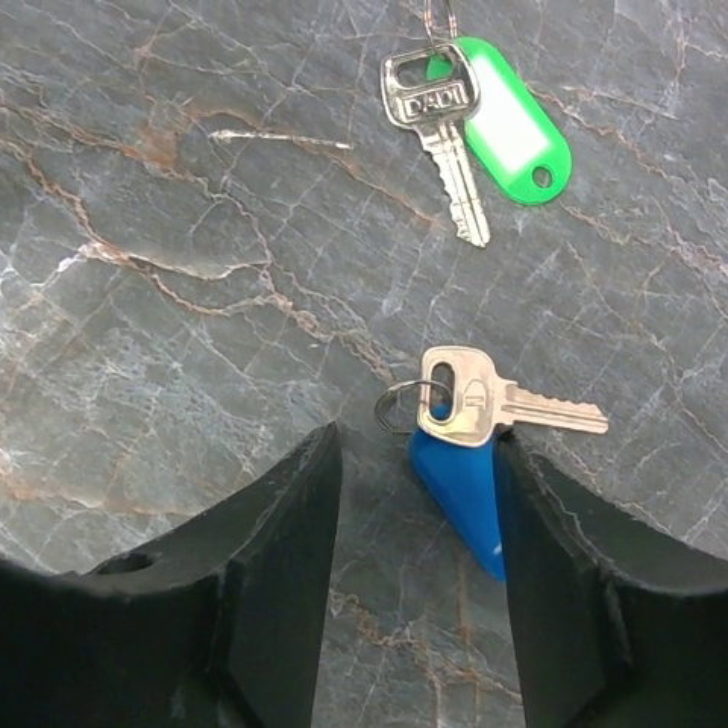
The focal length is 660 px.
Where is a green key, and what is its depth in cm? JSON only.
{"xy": [517, 143], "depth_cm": 17.1}
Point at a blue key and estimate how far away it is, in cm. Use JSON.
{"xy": [455, 469], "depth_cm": 15.7}
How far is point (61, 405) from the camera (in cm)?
14.2
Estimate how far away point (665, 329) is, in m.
0.182
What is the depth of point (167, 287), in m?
0.149
